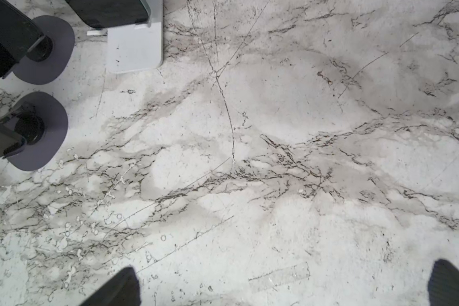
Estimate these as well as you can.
Q1. gap between jaw tips and the white stand at x=134, y=42?
(A) 29.7 cm
(B) 15.4 cm
(C) 8.0 cm
A1. (A) 29.7 cm

